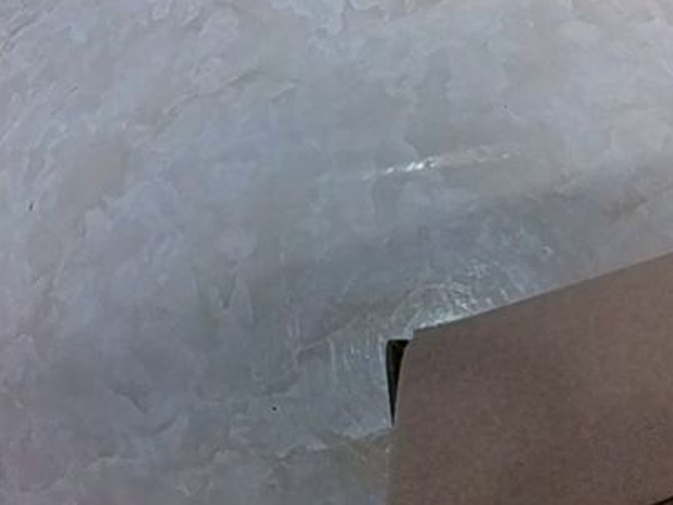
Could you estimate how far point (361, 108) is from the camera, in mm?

Point (361, 108) sits about 250 mm away.

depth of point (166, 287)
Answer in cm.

I'd say 25.2 cm.

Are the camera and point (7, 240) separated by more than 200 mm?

yes

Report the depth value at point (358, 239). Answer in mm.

Approximately 231 mm.

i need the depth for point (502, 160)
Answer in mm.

Somewhere near 222 mm.

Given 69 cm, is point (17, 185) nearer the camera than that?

yes

